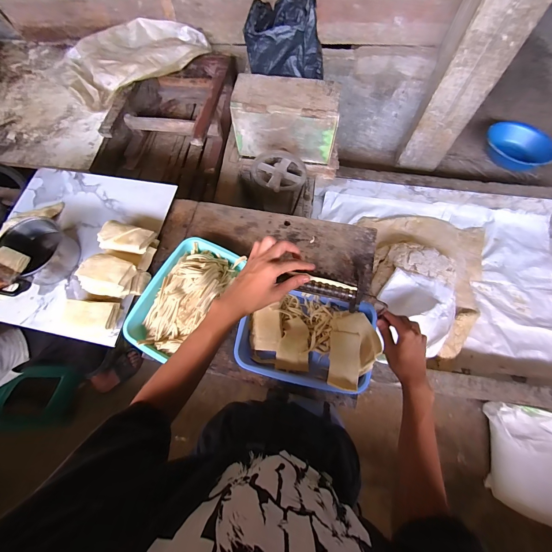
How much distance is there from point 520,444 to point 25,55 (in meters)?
3.035

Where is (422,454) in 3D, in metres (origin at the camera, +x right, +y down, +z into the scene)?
(0.224, 0.272, 0.443)

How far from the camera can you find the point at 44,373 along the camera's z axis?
119.0 cm

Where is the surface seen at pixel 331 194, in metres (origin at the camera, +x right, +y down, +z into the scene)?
(0.339, -0.494, 1.761)

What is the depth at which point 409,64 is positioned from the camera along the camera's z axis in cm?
148.9

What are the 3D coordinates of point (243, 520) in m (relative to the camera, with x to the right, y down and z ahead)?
(-0.031, 0.229, 0.271)

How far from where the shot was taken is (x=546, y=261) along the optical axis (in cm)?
161.8

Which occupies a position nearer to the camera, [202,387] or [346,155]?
[202,387]

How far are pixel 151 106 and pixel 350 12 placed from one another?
1069mm

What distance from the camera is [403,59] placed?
4.827ft

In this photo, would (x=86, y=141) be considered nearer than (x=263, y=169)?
No

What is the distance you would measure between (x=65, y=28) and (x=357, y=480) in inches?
90.60

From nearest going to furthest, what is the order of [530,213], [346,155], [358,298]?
[358,298] < [530,213] < [346,155]

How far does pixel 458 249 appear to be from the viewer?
63.59 inches

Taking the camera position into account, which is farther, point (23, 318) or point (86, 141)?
point (86, 141)

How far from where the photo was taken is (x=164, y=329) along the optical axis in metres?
0.708

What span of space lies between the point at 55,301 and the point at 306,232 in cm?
70.3

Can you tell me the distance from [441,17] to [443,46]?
0.113 meters

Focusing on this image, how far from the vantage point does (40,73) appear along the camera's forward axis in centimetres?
145.7

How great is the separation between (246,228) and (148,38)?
134.4 cm

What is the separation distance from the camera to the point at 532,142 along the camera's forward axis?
1.861 meters

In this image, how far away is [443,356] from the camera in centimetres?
139.1

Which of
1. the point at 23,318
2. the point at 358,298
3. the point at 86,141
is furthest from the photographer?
the point at 86,141
